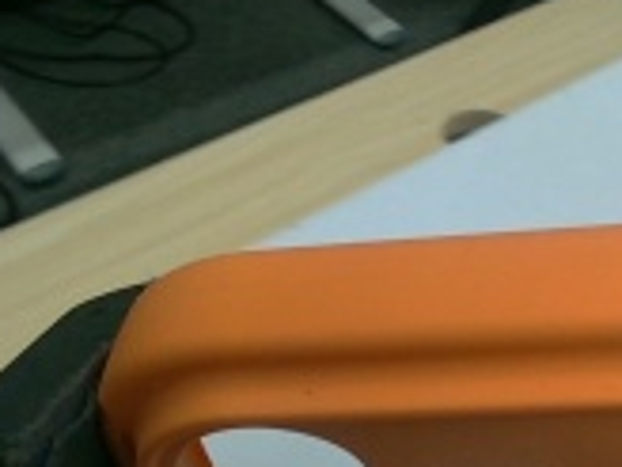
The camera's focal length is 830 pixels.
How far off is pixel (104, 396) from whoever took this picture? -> Close to 74 mm.
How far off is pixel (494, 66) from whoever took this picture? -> Close to 545 mm.
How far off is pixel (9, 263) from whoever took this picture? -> Close to 429 mm.
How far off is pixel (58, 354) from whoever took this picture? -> Close to 82 mm.
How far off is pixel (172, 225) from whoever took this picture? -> Close to 446 mm.
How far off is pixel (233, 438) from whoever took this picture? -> Close to 331 mm.
